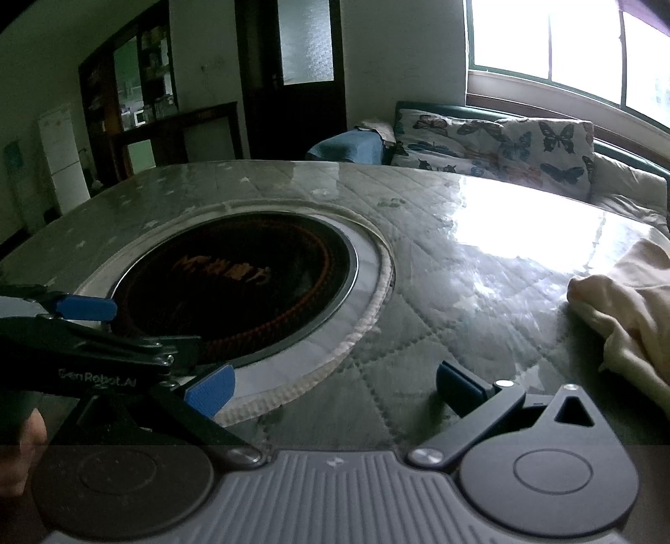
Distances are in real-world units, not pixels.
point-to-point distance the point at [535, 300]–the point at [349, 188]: 279 mm
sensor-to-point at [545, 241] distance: 272 mm
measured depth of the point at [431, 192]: 377 mm
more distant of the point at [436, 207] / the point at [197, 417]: The point at [436, 207]
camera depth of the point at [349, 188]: 398 mm
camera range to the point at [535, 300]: 199 mm
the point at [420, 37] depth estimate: 1370 mm
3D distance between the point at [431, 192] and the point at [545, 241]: 162 mm
